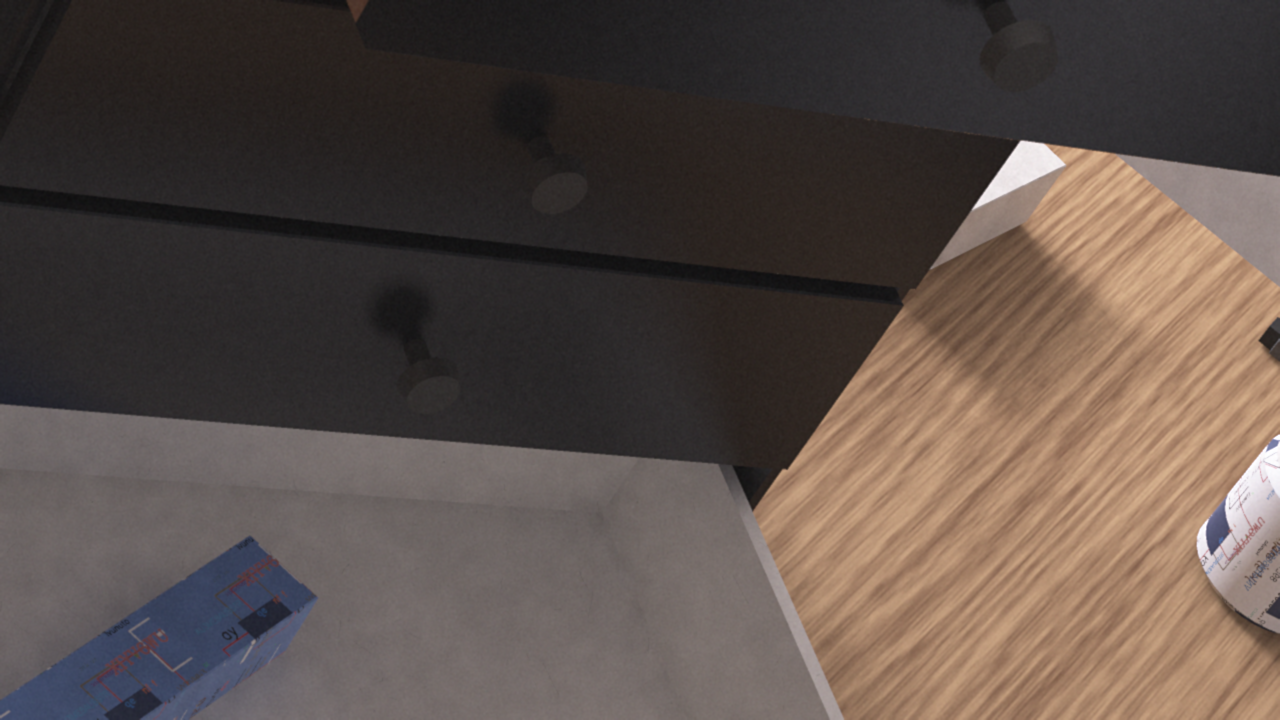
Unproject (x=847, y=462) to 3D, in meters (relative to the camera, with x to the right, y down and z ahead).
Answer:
(0.109, 0.054, 2.204)

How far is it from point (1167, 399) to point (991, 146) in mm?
592

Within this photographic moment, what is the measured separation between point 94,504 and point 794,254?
1.119 feet

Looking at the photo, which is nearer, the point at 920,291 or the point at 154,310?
the point at 154,310

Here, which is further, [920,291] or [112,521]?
[920,291]

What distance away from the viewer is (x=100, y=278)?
1.700 meters

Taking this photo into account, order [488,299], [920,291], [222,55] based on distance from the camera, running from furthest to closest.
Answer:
[920,291]
[488,299]
[222,55]

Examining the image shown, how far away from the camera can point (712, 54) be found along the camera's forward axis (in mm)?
1442

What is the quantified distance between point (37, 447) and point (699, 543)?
12.60 inches

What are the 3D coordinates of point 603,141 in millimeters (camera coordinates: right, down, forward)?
(-15, -90, 1737)

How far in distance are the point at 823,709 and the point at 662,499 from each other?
0.559 ft

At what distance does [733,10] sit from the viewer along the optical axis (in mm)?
1428

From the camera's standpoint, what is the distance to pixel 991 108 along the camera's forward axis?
1.513 m

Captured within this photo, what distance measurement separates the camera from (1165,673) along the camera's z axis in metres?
2.203

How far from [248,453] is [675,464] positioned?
21.1cm

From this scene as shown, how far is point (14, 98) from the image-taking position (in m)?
1.615

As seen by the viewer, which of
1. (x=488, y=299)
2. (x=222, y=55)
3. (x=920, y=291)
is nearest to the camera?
(x=222, y=55)

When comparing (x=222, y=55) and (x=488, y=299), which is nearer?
(x=222, y=55)

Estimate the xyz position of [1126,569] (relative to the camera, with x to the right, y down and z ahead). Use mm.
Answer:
(261, 112, 2252)

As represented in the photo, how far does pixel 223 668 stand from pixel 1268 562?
667 mm

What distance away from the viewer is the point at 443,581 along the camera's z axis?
6.488 ft

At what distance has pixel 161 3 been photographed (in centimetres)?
159.5

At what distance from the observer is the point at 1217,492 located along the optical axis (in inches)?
92.23
